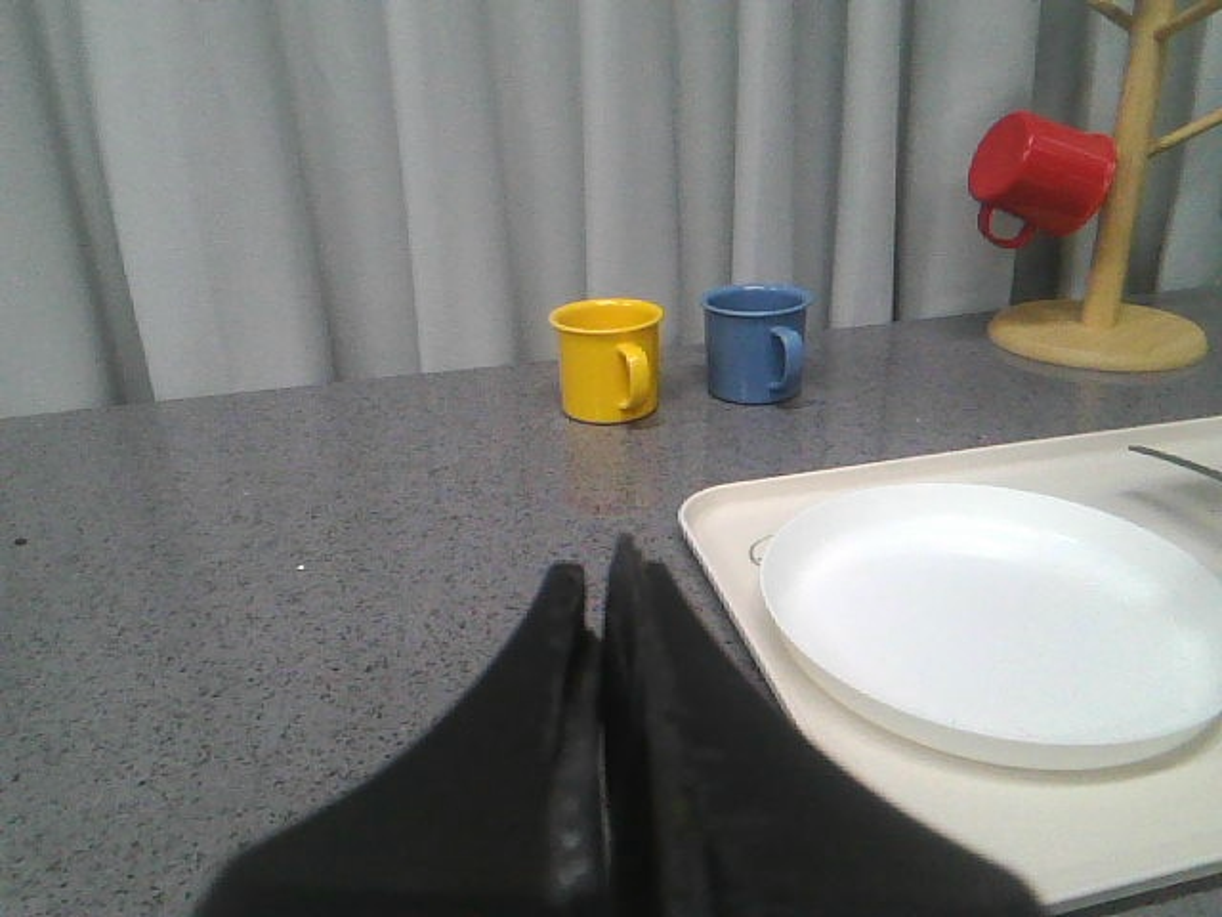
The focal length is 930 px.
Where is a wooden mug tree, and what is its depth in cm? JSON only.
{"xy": [1112, 230], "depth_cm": 71.2}
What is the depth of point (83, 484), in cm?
58.3
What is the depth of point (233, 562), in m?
0.483
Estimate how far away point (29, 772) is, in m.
0.347
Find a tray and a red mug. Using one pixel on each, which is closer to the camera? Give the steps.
Tray: pixel (736, 554), depth ≈ 46.4 cm
Red mug: pixel (1039, 178), depth ≈ 65.9 cm
Comparison: 46.4 < 65.9
Answer: tray
